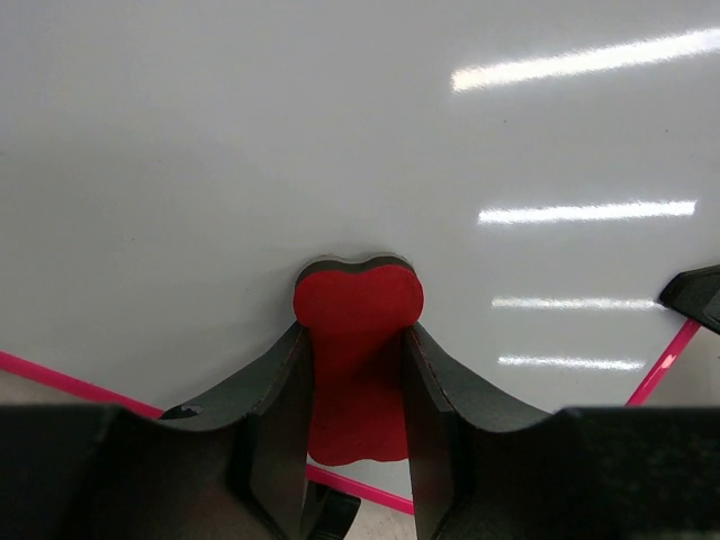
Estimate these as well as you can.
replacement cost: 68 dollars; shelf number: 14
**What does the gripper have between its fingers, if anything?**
A red bone-shaped object

**which is deeper the eraser at (358, 326) or pixel (172, 368)**
Pixel (172, 368)

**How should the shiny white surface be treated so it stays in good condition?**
Wipe it gently with something soft and keep hard gripper edges from scraping it.

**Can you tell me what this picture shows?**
Two dark gripper fingers are around a red bone-shaped object over a glossy white board with pink edging and black corners, which reflects several strips of light.

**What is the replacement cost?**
68 dollars

**I wonder if pixel (618, 52) is further away from the camera than pixel (450, 369). Reply YES or NO.**
YES

